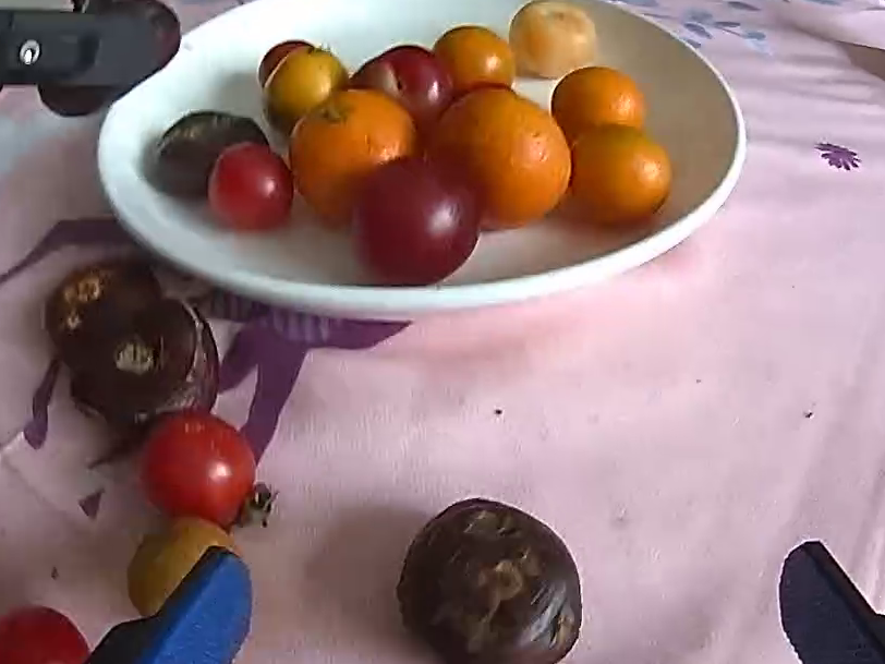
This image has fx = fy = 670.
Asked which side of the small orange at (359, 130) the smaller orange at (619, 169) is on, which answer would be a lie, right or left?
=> left
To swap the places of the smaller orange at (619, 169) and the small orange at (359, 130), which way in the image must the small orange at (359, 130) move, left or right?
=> right
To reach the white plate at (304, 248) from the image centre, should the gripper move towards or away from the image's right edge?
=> away from
